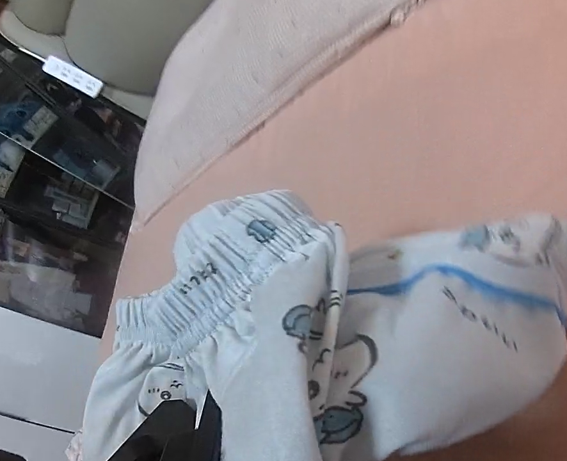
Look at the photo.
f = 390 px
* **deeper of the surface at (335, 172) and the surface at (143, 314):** The surface at (335, 172)
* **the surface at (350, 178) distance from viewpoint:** 31 centimeters
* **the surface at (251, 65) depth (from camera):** 46 centimeters
